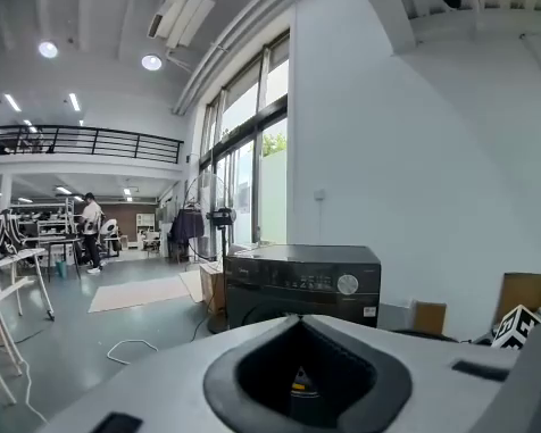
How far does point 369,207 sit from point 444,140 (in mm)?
686

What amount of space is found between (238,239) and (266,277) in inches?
95.53

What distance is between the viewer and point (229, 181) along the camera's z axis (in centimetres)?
328.4

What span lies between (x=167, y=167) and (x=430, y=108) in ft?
19.305

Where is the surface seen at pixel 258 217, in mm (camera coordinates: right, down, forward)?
(-178, 16, 2555)

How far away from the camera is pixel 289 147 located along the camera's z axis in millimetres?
1686

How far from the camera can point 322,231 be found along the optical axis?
1.401m

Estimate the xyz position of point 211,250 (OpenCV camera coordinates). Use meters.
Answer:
(-1.385, 0.781, 3.957)

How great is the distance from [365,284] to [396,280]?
0.772m

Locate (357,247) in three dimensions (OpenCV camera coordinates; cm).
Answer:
(47.9, 16.7, 86.2)

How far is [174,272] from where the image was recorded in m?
3.265

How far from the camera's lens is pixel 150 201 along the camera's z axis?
21.211 feet

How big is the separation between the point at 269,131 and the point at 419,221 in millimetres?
2320

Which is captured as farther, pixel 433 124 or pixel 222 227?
pixel 222 227

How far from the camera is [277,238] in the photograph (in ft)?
7.460

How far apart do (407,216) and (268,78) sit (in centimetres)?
313.0

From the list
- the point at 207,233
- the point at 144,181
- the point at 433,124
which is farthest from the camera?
the point at 144,181

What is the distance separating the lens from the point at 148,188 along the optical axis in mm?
5937

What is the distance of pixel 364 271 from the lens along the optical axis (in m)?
0.449

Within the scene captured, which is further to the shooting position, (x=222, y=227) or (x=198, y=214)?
(x=198, y=214)

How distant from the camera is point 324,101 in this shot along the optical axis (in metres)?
1.403

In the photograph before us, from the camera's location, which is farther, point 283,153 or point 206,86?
point 206,86

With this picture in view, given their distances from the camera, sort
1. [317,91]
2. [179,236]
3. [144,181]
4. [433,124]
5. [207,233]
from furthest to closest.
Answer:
1. [144,181]
2. [207,233]
3. [179,236]
4. [317,91]
5. [433,124]
